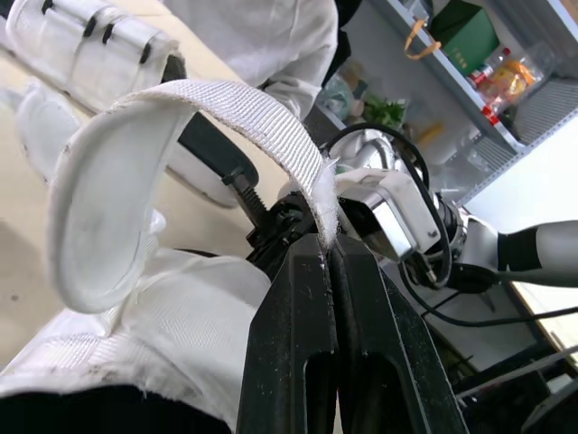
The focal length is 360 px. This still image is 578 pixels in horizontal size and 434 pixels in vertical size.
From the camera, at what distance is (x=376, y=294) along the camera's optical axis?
0.216 feet

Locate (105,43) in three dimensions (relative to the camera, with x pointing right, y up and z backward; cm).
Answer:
(-13.6, 12.5, -25.7)

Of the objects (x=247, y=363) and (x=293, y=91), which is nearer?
(x=247, y=363)

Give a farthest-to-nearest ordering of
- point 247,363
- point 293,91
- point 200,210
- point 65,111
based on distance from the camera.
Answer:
1. point 293,91
2. point 200,210
3. point 65,111
4. point 247,363

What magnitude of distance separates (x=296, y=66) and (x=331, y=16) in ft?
0.440

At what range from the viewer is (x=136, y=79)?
269 mm

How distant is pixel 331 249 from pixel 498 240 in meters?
0.343

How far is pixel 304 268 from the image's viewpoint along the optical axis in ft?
0.234

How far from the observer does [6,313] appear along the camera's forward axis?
150mm

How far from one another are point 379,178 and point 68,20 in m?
0.247

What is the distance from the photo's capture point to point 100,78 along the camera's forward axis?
10.39 inches

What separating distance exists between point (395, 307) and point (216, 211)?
0.267m

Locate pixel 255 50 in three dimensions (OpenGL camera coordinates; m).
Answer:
(-0.083, 0.386, -0.829)

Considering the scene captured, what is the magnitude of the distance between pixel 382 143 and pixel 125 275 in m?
0.186

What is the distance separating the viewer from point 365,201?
165 mm

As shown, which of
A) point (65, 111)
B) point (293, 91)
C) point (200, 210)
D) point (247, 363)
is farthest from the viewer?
point (293, 91)

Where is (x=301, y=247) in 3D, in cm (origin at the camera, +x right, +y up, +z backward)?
(0.2, -0.7, -8.0)

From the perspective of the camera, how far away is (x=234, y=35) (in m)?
0.813

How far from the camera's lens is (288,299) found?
0.065m

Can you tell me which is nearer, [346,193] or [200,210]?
[346,193]

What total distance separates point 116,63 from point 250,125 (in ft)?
0.788

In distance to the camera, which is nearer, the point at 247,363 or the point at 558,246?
the point at 247,363

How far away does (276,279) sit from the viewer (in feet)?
0.238
